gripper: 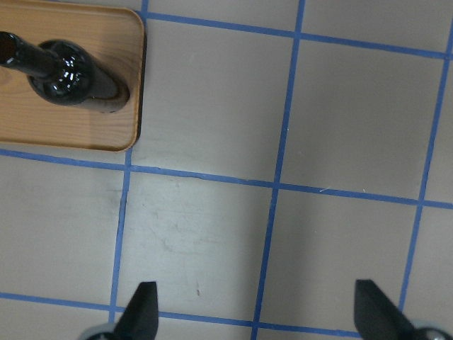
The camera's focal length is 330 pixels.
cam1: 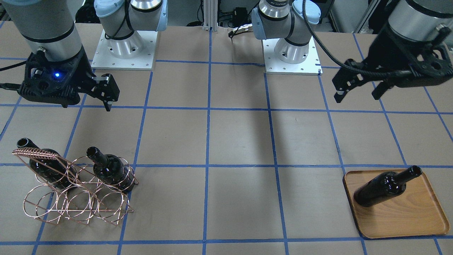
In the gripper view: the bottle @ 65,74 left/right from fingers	7.1 inches left
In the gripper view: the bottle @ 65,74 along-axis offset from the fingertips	7.4 inches
